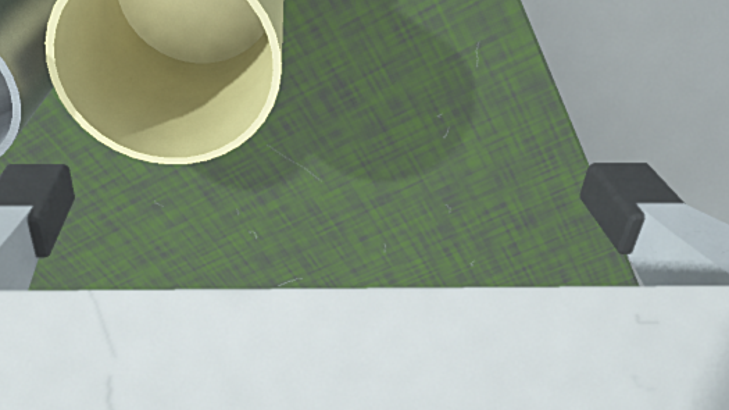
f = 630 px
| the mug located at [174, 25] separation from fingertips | 23.8 centimeters. |
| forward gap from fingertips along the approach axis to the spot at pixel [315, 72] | 22.4 centimeters. |
